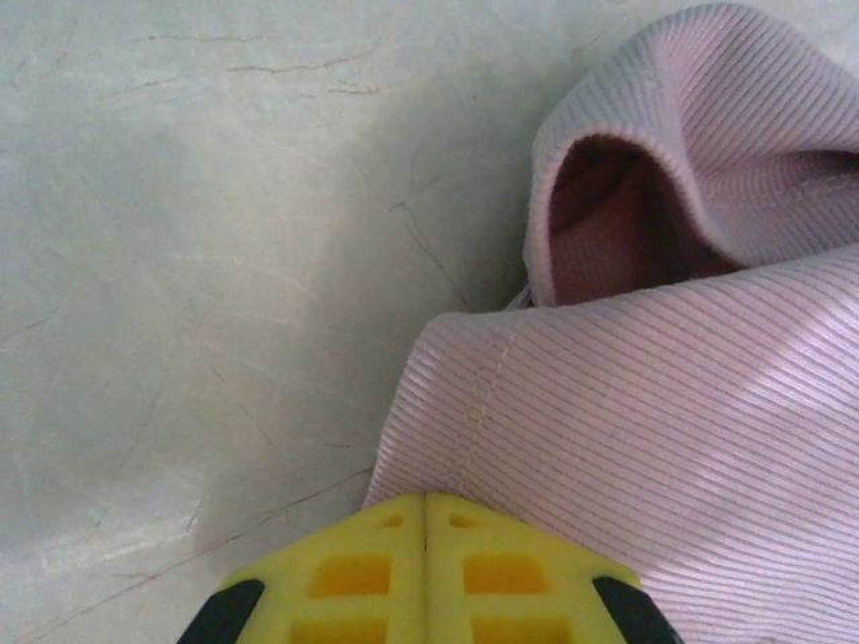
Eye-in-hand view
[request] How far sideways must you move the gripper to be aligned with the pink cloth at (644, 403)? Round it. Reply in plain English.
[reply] Something like 3 centimetres to the right.
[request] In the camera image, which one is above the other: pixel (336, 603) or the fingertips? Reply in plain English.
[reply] In the camera image, the fingertips are above pixel (336, 603).
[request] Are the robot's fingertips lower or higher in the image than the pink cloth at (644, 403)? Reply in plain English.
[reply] The robot's fingertips are lower in the image.
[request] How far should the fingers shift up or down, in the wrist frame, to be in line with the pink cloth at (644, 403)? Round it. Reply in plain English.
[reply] Estimate: 3 centimetres up.
